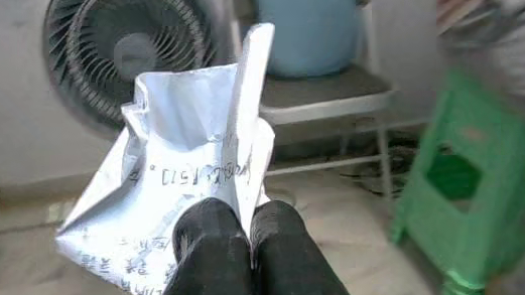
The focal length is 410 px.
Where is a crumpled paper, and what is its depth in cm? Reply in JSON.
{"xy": [175, 192], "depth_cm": 12.6}
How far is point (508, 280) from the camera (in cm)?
78.4
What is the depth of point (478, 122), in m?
0.820
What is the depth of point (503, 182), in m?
0.775
